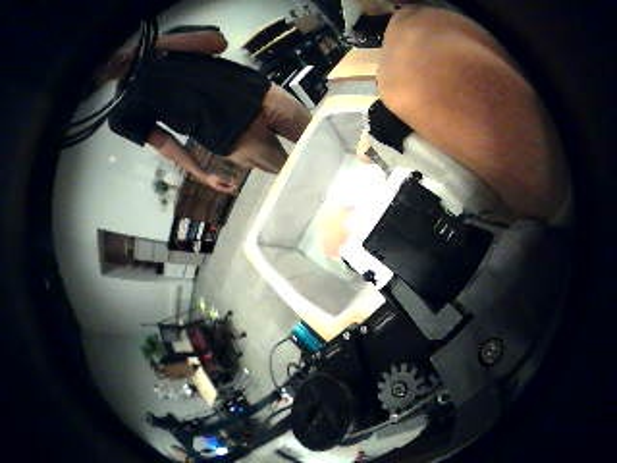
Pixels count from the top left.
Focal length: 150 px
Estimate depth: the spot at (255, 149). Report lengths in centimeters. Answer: 61.7 cm
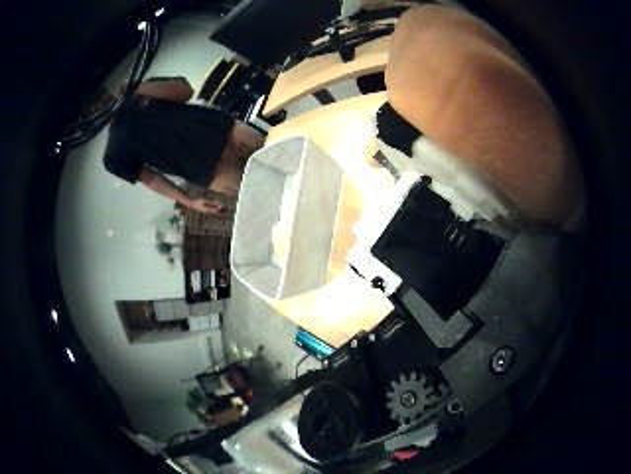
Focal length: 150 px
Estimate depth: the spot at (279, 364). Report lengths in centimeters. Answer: 150.1 cm
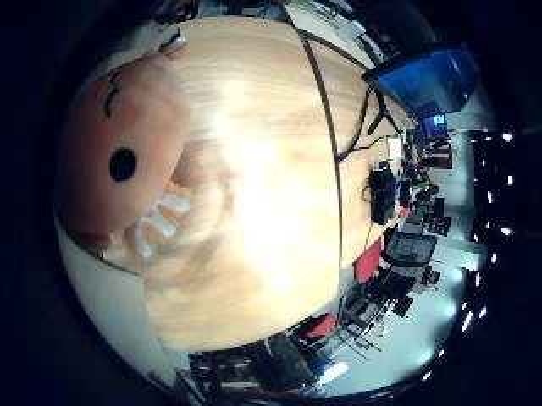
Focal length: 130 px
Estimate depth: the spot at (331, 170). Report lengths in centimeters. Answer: 22.3 cm
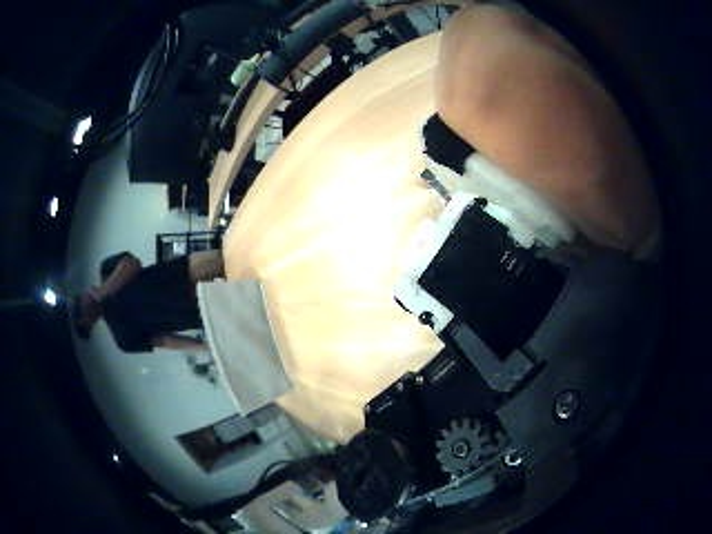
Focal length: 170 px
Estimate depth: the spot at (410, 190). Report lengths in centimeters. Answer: 16.8 cm
